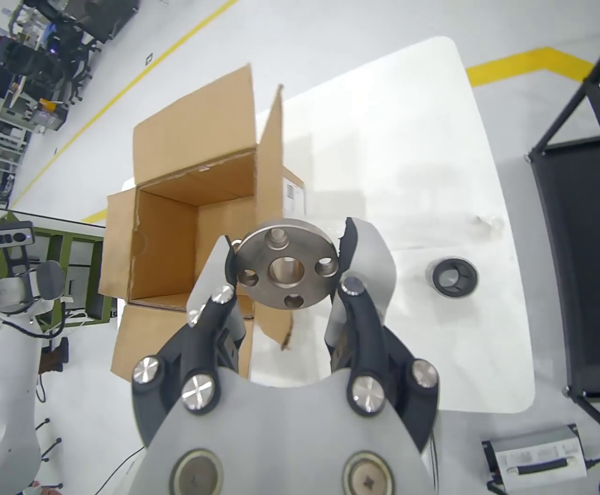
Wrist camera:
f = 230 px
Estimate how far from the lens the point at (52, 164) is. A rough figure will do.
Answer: I'd say 3.12 metres.
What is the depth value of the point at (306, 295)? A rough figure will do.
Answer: Roughly 0.12 metres from the viewpoint.
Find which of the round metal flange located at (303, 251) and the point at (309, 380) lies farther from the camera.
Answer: The point at (309, 380), I'd say.
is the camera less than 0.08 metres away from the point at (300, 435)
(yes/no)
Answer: Yes.
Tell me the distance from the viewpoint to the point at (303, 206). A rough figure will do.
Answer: Close to 0.44 metres.
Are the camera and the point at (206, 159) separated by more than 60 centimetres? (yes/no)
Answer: No.
